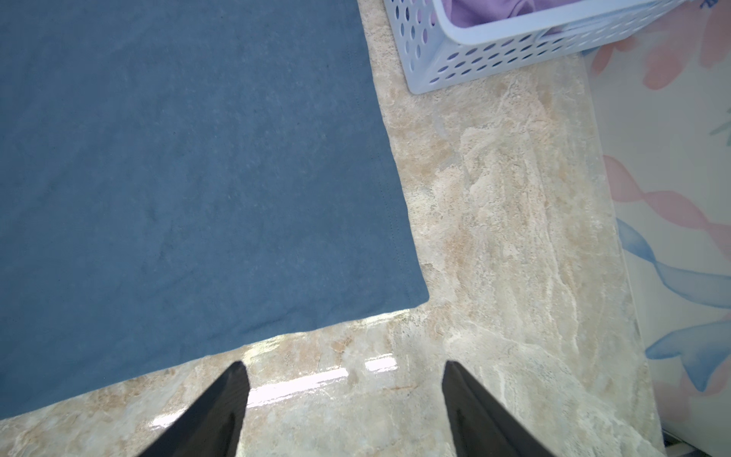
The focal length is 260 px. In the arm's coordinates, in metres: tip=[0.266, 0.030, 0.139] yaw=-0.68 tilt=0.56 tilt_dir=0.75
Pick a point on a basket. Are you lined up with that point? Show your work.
Basket: at (447, 54)
Where the gripper would land: (338, 305)
Gap right in the image ~ 0.071 m
Gap up in the image ~ 0.172 m
Image right, in the arm's axes = (cos(yaw), sin(yaw)) = (cos(-0.68), sin(-0.68)) = (0.778, -0.629)
Image up, in the arm's axes = (-sin(yaw), cos(yaw)) = (0.629, 0.778)
Move = gap right * image right + gap up * image up = 0.071 * (0.778, -0.629) + 0.172 * (0.629, 0.778) = (0.163, 0.089) m
New position = tip + move = (0.266, 0.030) + (0.163, 0.089) = (0.429, 0.119) m
Distance to move = sqrt(0.163**2 + 0.089**2) = 0.186 m
Lined up (within 0.02 m)? 0.186 >= 0.02, so no
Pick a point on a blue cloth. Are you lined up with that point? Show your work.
Blue cloth: at (204, 218)
Where the gripper would land: (338, 305)
Gap right in the image ~ -0.114 m
Gap up in the image ~ 0.069 m
Image right, in the arm's axes = (cos(yaw), sin(yaw)) = (cos(-0.68), sin(-0.68)) = (0.778, -0.629)
Image up, in the arm's axes = (-sin(yaw), cos(yaw)) = (0.629, 0.778)
Move = gap right * image right + gap up * image up = -0.114 * (0.778, -0.629) + 0.069 * (0.629, 0.778) = (-0.045, 0.125) m
New position = tip + move = (0.266, 0.030) + (-0.045, 0.125) = (0.221, 0.155) m
Distance to move = sqrt((-0.045)**2 + 0.125**2) = 0.133 m
Lined up (within 0.02 m)? 0.133 >= 0.02, so no
